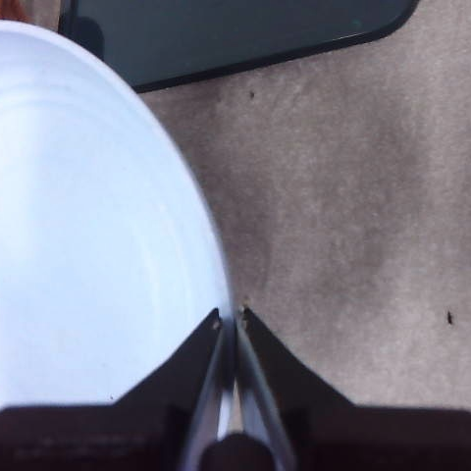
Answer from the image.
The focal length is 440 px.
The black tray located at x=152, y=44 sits 313 mm from the camera.
